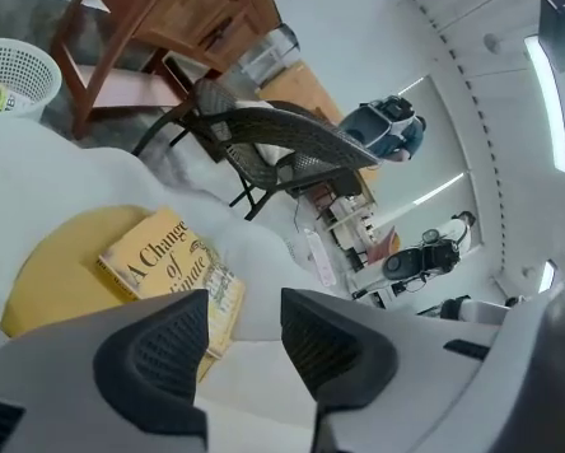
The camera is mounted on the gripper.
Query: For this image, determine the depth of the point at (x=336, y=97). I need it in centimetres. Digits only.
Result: 246.1
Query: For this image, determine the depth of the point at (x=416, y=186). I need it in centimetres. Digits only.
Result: 313.6
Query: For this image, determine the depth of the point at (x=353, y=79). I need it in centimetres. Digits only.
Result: 231.4
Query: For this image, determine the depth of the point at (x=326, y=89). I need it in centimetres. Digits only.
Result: 240.8
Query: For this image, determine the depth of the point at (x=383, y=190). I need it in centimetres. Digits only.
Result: 321.1
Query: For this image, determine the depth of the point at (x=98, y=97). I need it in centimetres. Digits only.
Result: 36.3
